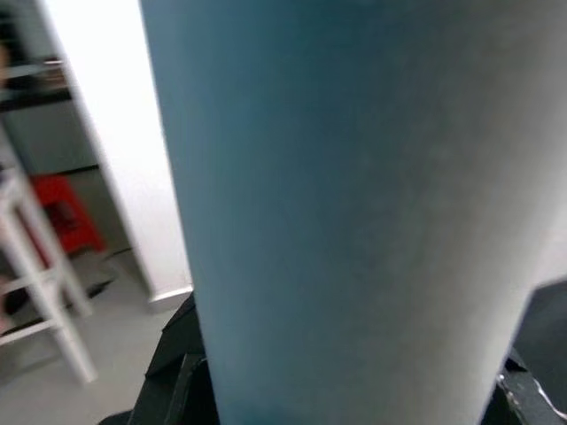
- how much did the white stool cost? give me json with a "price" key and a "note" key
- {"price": null, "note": "can't tell the price from a photo"}
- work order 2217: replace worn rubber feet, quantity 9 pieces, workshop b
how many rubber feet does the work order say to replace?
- the work order says to replace 9 pieces.
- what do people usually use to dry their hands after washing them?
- a towel
- What is the depth value of the leg near (353, 212)? (in millimetres)
- 41 mm
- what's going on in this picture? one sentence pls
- a big, smooth blue-grey object fills most of the view right in front of the camera, with black gripper parts at the bottom and a blurry room with stools behind it.
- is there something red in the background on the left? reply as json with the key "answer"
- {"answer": "yes"}
